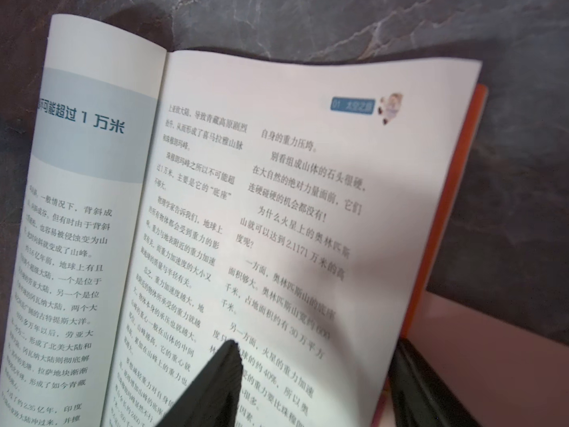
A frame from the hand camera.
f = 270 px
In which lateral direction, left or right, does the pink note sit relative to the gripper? right
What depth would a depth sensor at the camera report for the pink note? roughly 9.0 cm
